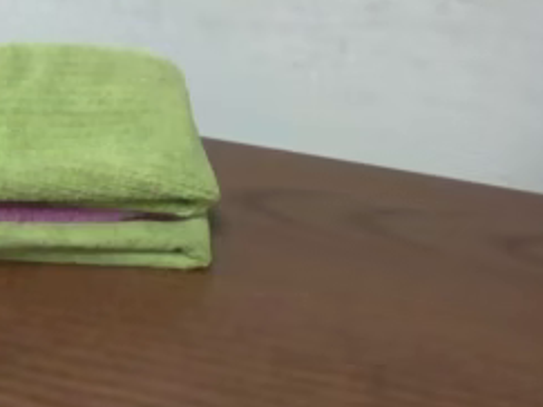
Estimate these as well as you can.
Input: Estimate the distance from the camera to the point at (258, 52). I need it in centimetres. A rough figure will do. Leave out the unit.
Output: 63
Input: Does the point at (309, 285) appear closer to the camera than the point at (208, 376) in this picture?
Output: No
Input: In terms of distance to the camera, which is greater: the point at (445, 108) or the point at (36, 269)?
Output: point at (445, 108)
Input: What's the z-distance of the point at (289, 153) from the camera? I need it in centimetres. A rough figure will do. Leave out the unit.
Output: 63
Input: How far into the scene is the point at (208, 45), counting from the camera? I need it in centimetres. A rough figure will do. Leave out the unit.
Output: 63
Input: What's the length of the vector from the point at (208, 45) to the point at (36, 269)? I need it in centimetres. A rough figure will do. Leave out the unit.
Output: 28
